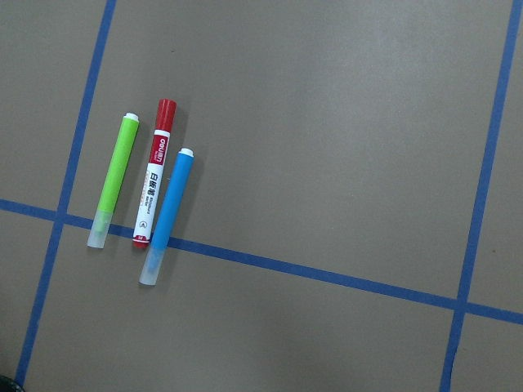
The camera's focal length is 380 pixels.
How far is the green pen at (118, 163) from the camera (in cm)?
36.6
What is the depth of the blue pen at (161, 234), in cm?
35.9
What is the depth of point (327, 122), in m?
0.369
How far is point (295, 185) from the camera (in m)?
0.366
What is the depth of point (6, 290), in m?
0.367
